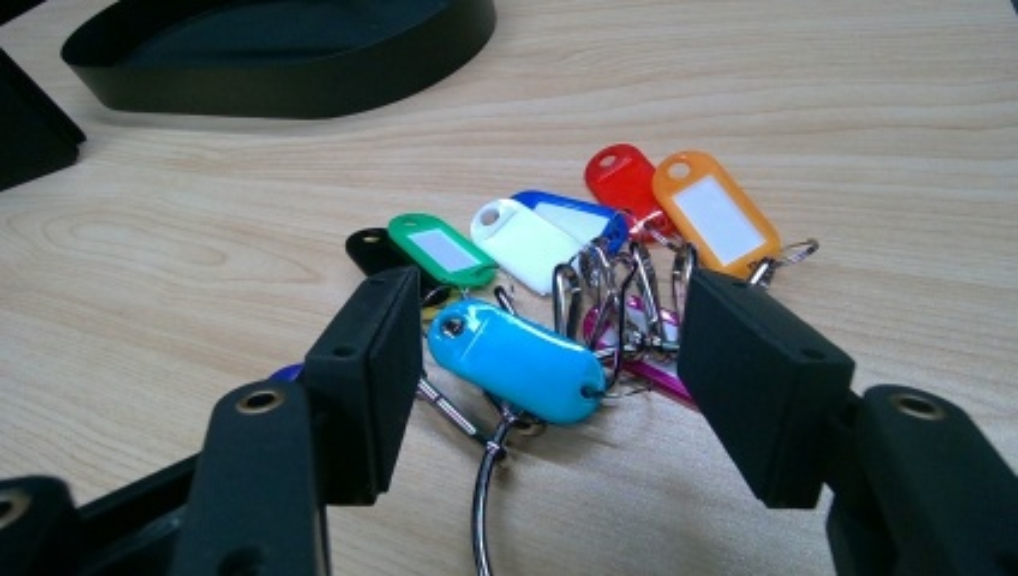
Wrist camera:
- Please tell me the depth of the blue tag @ <502, 354> as seen from the camera. Report lengths in cm.
- roughly 13.2 cm
- Verify: width of the blue tag @ <502, 354> > 0.86 cm?
- yes
- Measure longest side of the blue tag @ <502, 354>. Report lengths in cm.
- roughly 4.8 cm
